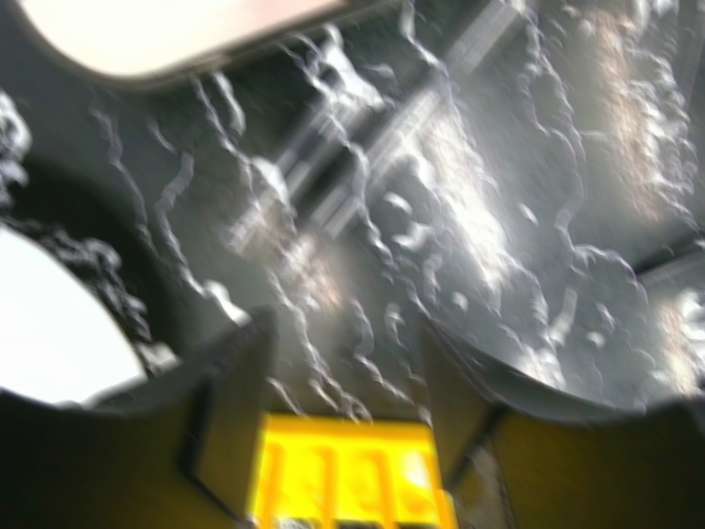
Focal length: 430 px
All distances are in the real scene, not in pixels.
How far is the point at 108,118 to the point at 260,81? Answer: 0.074 m
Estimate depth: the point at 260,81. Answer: 0.196 m
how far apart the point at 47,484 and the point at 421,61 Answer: 0.201 m
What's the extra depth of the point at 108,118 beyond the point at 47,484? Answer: 0.157 m
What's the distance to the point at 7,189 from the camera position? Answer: 0.209 m
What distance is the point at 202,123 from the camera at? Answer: 0.202 m
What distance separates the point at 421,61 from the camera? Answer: 0.195 m
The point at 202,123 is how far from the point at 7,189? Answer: 0.104 m
